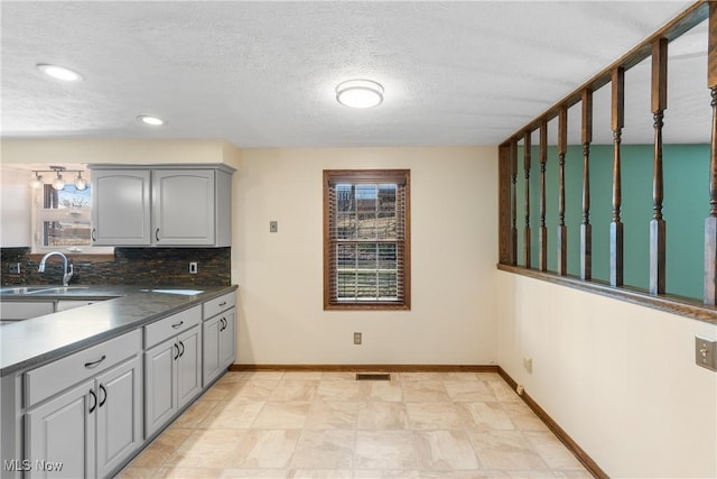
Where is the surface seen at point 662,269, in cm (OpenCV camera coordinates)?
(140, 14, 170)

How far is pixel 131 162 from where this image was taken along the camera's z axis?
3432 millimetres

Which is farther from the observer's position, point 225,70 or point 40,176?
point 40,176

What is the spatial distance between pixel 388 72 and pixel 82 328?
7.13ft

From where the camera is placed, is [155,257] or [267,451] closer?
[267,451]

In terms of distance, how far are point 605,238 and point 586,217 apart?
1.93 m

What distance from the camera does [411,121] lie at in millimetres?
2930

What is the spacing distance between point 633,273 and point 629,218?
1.87ft

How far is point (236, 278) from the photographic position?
3855mm

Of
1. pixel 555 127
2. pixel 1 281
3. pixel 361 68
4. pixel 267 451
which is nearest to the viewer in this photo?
pixel 361 68

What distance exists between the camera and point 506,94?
7.84 feet

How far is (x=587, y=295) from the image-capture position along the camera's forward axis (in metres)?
2.21

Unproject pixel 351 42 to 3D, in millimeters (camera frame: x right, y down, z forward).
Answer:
(-34, -914, 1710)

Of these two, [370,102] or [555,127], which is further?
[555,127]

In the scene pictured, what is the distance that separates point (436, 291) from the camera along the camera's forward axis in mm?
3799

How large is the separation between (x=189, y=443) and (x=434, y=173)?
3.09 m

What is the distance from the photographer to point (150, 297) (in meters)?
3.01

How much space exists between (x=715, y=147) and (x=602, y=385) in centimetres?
134

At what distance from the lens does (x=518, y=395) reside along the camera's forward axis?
3195 mm

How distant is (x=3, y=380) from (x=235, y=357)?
2.52 m

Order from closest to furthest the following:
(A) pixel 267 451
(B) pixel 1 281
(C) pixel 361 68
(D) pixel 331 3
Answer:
(D) pixel 331 3 → (C) pixel 361 68 → (A) pixel 267 451 → (B) pixel 1 281

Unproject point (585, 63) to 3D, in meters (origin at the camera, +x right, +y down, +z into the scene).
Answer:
(1.20, -0.93, 1.95)

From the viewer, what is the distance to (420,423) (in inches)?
108
